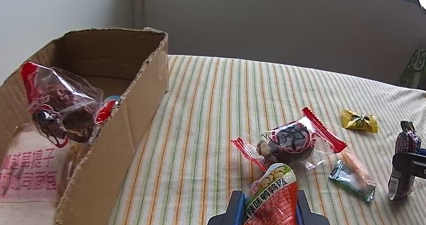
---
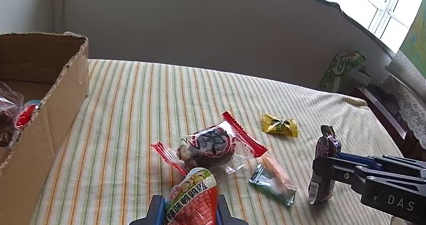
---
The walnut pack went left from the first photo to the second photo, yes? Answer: yes
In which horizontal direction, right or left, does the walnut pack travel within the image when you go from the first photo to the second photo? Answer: left
